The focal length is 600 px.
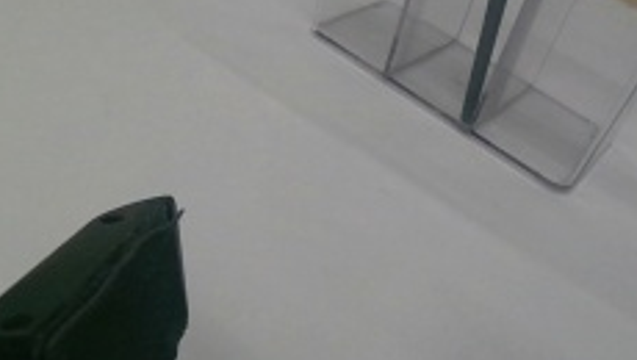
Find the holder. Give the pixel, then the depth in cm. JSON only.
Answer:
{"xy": [541, 6], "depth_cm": 18.4}

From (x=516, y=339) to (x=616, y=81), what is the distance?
8.6 centimetres

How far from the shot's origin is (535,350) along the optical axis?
0.524 feet

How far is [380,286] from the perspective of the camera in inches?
6.56

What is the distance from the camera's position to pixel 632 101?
18.3 centimetres

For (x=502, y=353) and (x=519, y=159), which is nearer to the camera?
(x=502, y=353)

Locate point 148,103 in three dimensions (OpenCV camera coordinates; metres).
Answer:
(-0.055, -0.025, 0.204)

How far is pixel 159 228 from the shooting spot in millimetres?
86

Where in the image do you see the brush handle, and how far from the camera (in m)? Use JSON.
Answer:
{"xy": [497, 6], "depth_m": 0.195}

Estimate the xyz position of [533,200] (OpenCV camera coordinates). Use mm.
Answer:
(76, 7, 206)

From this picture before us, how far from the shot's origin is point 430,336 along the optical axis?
0.157 m

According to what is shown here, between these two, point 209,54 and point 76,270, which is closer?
point 76,270

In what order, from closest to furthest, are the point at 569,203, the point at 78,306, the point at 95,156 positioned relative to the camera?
the point at 78,306
the point at 95,156
the point at 569,203

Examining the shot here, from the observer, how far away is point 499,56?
0.665ft

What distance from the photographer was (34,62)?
0.208 m

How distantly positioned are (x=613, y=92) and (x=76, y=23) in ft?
0.621

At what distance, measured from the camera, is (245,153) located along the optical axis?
195mm

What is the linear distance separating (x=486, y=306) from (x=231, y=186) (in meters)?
0.083
